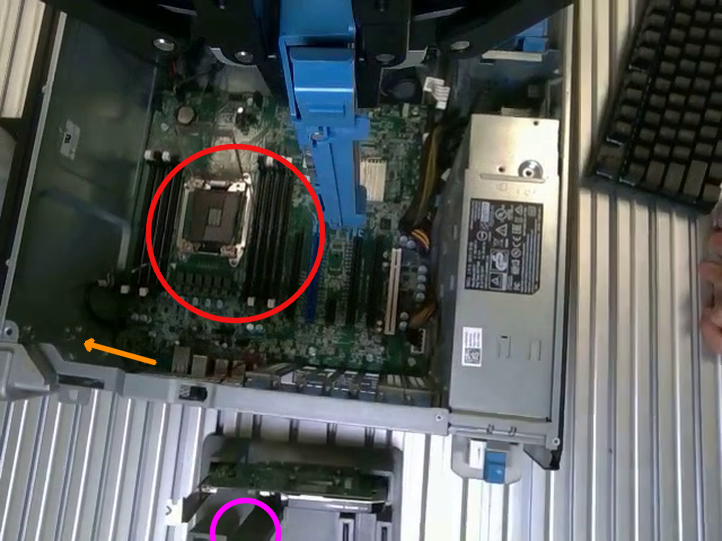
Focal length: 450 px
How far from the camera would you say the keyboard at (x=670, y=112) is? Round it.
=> 45 cm
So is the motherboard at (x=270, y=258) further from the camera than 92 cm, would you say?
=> no
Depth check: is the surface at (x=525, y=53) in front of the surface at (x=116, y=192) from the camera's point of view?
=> yes
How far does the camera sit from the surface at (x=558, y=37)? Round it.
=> 34 cm
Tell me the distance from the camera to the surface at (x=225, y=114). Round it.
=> 50 cm
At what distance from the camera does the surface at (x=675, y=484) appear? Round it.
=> 43 cm
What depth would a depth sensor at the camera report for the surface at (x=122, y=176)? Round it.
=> 47 cm
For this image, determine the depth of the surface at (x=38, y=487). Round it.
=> 47 cm
